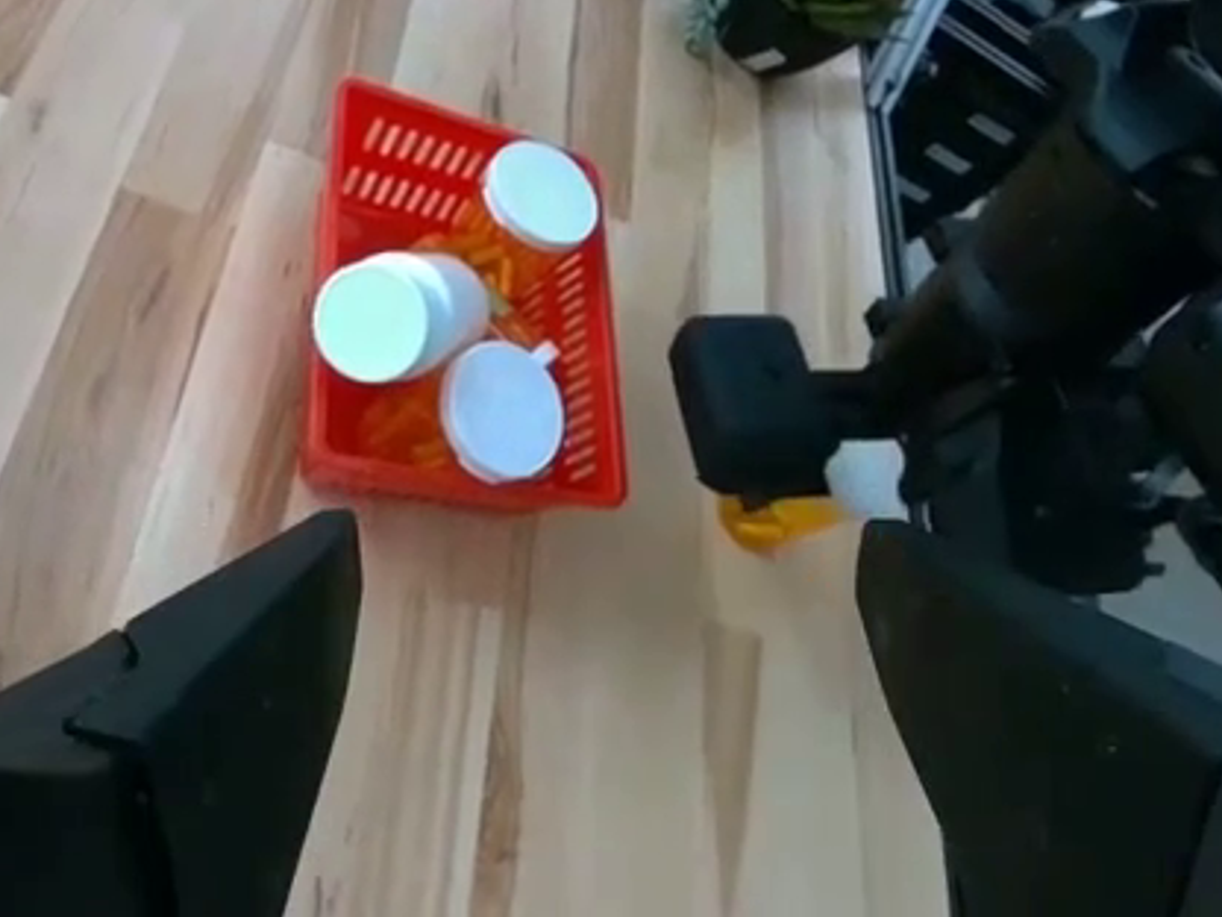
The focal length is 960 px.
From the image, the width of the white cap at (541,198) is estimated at 4.6 centimetres.
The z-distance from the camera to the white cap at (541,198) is 35.4 centimetres.
